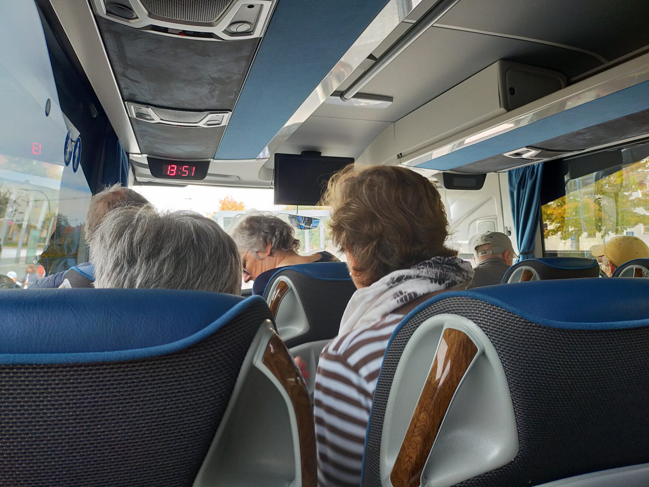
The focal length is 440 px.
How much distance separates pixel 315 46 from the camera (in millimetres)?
2164

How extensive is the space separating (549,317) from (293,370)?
0.35 m

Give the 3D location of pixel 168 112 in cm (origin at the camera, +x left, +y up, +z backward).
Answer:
(109, 92, -307)

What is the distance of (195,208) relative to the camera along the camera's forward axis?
1.37 metres

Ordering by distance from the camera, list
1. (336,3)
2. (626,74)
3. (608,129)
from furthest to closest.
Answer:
(608,129)
(626,74)
(336,3)

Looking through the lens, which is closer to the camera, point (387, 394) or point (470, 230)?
point (387, 394)

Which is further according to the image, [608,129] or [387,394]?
[608,129]

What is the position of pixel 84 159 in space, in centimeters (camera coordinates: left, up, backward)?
(206, 72, -377)

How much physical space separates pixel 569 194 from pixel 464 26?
10.9 ft

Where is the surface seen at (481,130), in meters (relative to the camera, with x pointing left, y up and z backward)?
(-1.26, 0.91, -3.52)

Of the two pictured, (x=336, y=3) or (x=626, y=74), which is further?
(x=626, y=74)

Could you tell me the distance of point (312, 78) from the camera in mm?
2561

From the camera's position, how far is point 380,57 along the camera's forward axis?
3182mm

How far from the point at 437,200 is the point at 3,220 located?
2131 millimetres

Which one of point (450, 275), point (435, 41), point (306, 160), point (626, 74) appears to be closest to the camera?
point (450, 275)

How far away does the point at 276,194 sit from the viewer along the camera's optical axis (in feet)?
16.8

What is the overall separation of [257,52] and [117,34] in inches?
25.7

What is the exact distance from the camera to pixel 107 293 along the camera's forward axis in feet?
1.64

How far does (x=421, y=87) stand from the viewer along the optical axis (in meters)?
3.78

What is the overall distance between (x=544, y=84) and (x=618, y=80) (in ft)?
2.76

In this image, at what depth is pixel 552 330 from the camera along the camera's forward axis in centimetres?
57

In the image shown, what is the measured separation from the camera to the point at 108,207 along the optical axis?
7.25 feet

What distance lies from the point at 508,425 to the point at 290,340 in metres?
1.34
